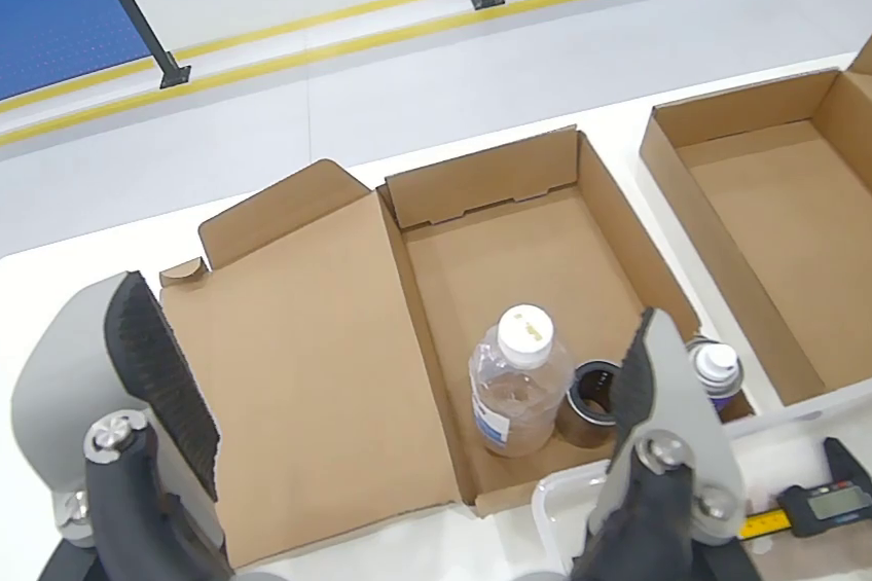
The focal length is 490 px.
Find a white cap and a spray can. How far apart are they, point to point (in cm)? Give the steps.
White cap: pixel (527, 328), depth: about 27.2 cm
Spray can: pixel (714, 362), depth: about 31.4 cm
Gap across the image: about 13.5 cm
Depth gap = 31.4 - 27.2 = 4.2 cm
Distance = sqrt(gap across the image^2 + depth gap^2) = sqrt(13.5^2 + 4.2^2) = 14.1 cm
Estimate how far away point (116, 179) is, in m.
1.929
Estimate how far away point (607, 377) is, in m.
0.370
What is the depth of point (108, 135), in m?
2.095
